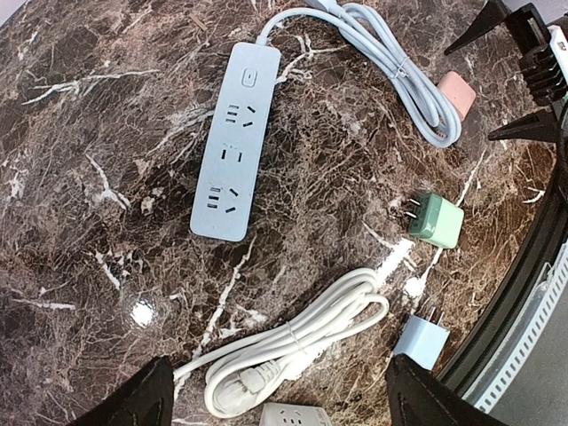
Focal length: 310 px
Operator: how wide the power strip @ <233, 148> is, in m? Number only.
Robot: 0.043
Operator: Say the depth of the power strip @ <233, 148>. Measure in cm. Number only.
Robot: 23.4
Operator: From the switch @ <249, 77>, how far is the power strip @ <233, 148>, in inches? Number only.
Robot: 2.5
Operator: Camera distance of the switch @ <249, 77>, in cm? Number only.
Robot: 23.8
